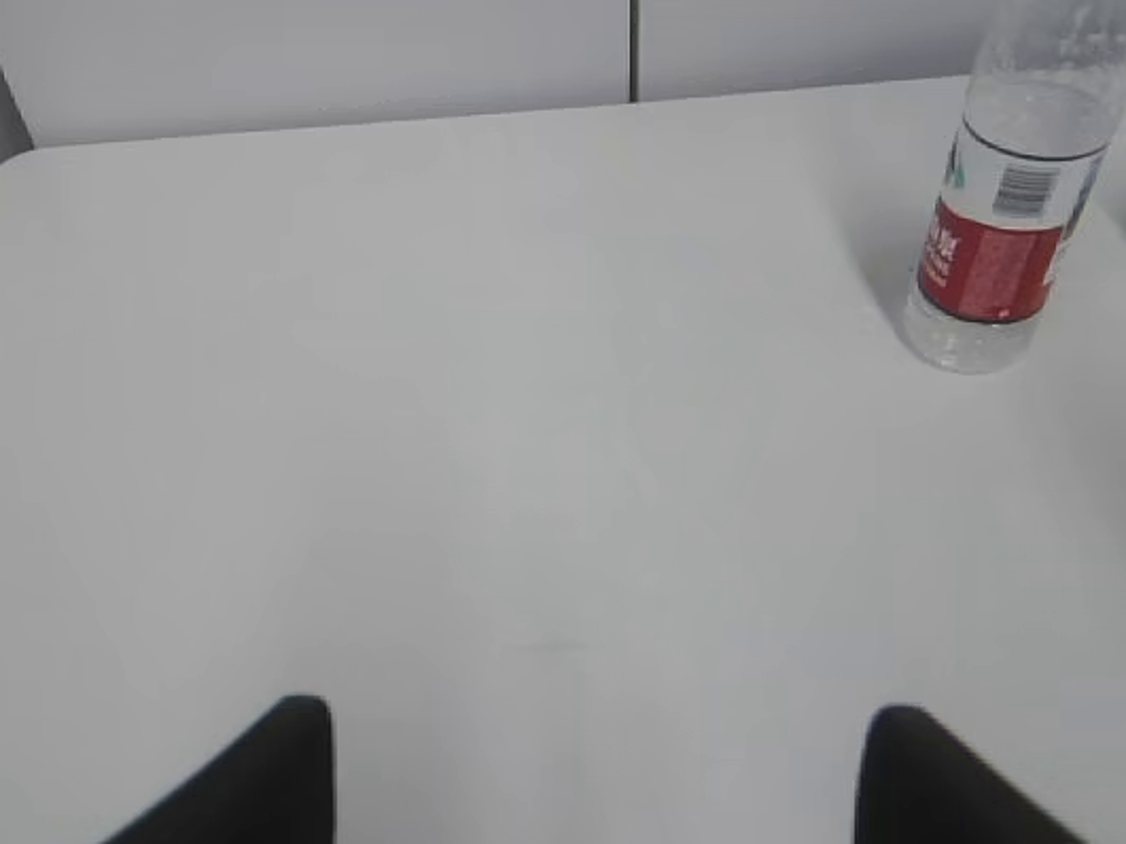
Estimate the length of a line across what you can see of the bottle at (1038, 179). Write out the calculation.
True span ≈ 5.8 cm
Edges: (953, 146), (1086, 198)
Apparent span = √((1086 − 953)² + (198 − 146)²) = 143 px
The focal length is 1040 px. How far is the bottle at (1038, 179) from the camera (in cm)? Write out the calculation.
Distance from the camera = focal length × true span ÷ apparent span = 1040 × 5.8 ÷ 143 = 42.2 cm
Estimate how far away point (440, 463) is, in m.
0.484
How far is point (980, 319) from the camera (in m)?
0.488
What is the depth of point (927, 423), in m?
0.495
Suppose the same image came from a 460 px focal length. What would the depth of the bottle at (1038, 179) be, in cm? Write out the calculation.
Distance from the camera = focal length × true span ÷ apparent span = 460 × 5.8 ÷ 143 = 18.7 cm
